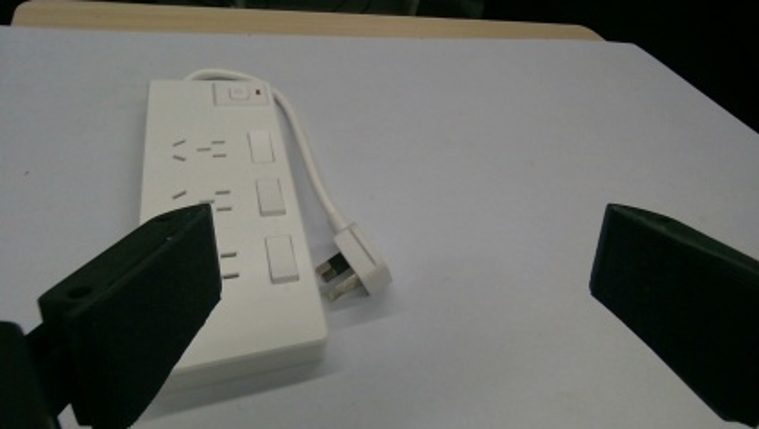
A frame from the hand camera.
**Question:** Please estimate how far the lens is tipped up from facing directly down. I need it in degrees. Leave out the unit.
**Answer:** 41

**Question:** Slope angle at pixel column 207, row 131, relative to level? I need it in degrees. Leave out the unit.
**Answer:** 1

